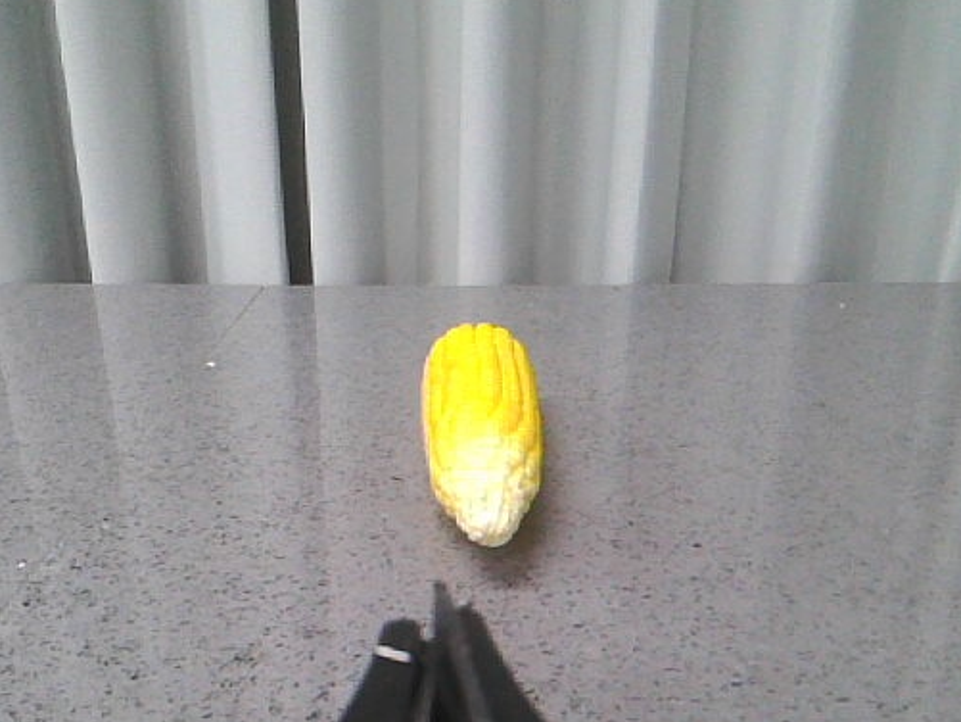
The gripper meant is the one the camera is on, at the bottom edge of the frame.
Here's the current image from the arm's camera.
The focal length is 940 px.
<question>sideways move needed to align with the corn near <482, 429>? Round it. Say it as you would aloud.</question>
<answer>Two centimetres to the right.</answer>
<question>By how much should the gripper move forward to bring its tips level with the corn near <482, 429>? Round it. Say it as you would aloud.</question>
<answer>Twenty-two centimetres.</answer>
